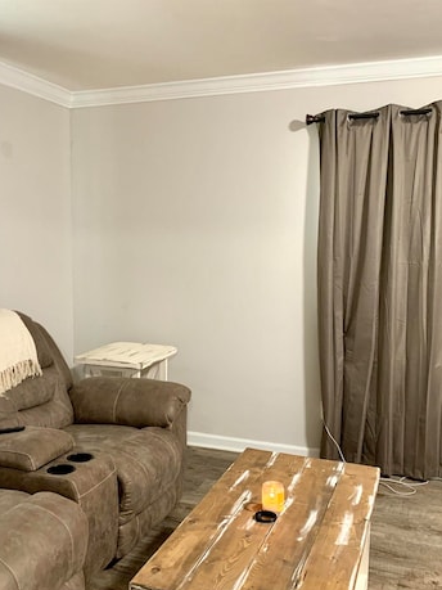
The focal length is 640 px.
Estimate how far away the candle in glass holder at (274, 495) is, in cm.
233.2
